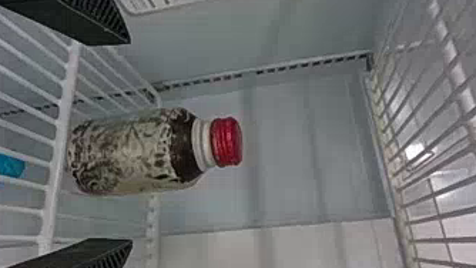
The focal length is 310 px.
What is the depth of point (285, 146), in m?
0.386
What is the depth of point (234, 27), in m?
0.316
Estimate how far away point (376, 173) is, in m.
0.357
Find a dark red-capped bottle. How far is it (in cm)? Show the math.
Pixel: (131, 151)
Opposite edges: (68, 158), (241, 142)
Span in pixels = sqrt((241 - 68)**2 + (158 - 142)**2) = 174 px
Physical span ~ 13.0 cm
Distance from the camera = focal length * physical span / span in pixels = 310 * 13.0 / 174 = 23.2 cm
